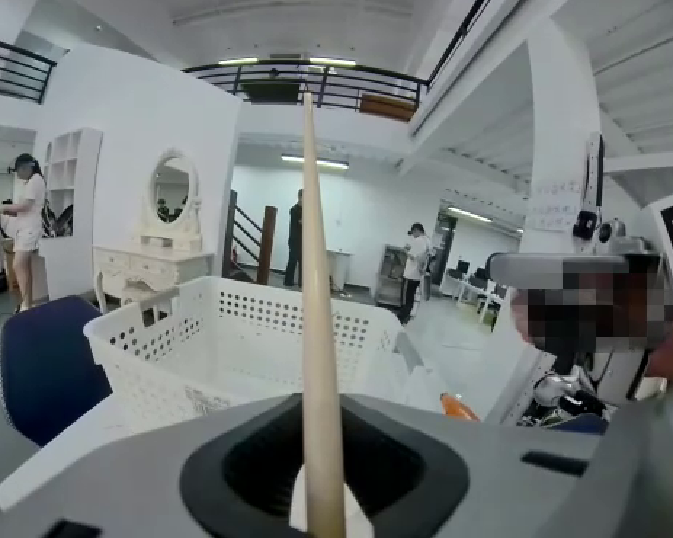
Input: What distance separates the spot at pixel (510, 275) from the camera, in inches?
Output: 6.0 in
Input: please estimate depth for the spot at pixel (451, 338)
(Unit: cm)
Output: 335.8 cm
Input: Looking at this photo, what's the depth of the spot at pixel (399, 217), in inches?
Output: 171.8 in
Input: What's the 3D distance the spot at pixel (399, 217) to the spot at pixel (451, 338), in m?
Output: 2.485 m
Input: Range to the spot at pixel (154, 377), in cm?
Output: 13.4 cm
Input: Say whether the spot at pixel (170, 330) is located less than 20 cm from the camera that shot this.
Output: Nope
